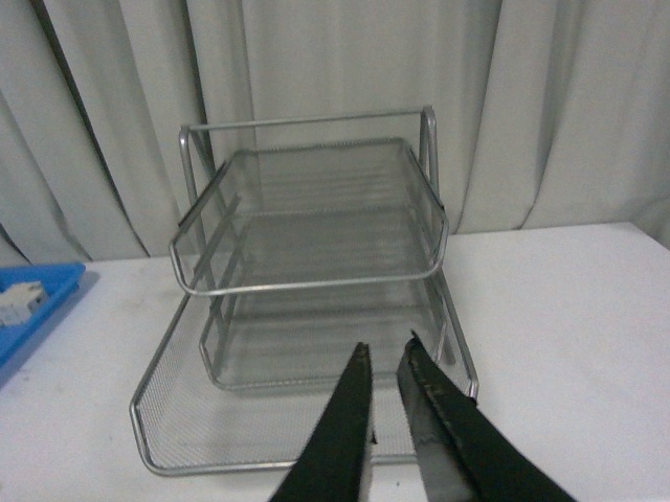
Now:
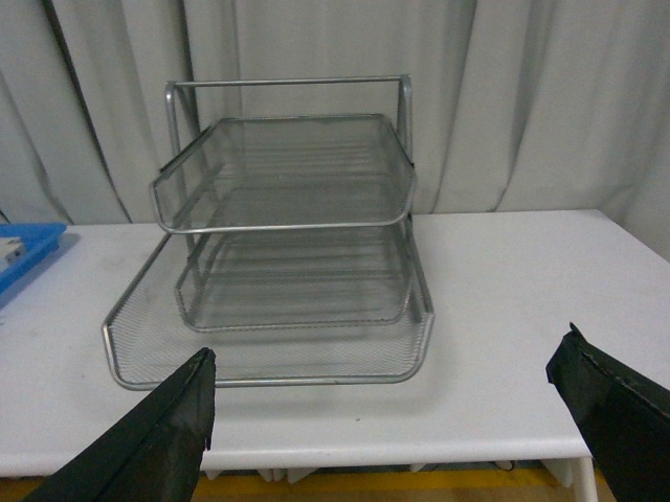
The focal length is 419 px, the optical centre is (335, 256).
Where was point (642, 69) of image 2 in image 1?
out of view
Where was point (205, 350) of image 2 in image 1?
on the gripper
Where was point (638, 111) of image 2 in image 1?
out of view
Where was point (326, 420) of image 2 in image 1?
hidden
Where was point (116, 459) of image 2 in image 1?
on the gripper
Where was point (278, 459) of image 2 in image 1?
out of view
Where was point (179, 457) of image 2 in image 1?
on the gripper
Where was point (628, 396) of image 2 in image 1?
on the gripper
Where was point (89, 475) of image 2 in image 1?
on the gripper
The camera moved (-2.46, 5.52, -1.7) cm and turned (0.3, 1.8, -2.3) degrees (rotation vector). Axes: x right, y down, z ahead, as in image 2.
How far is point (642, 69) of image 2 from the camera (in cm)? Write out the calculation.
In image 1: out of view, so can't triangulate
Estimated depth ≈ 60.9 cm
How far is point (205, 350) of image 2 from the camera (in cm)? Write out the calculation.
In image 1: it moves with the camera, so can't triangulate
Estimated depth ≈ 9.7 cm
